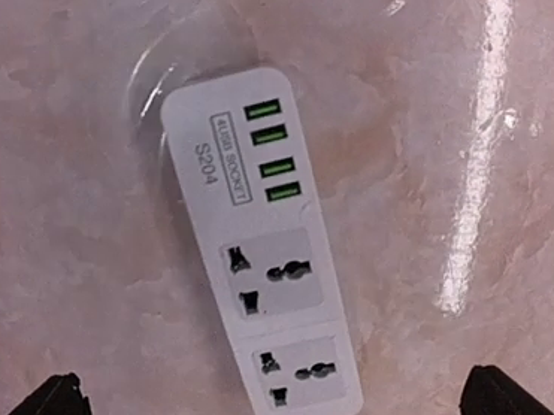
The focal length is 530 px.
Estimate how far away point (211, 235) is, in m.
0.197
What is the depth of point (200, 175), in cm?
19.2
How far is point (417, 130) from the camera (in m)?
0.220
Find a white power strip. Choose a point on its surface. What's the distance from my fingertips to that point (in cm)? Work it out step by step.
Where the fingertips would meet: pixel (272, 402), depth ≈ 9.4 cm
White power strip: pixel (232, 126), depth ≈ 18.9 cm
Ahead = object depth − fingertip depth = 18.9 − 9.4 = 9.5 cm
Right of the fingertips ≈ -1.3 cm
Down from the fingertips ≈ -5.6 cm
Distance = √(ahead² + right² + down²) = √(9.5² + (-1.3)² + (-5.6)²) = 11.1 cm
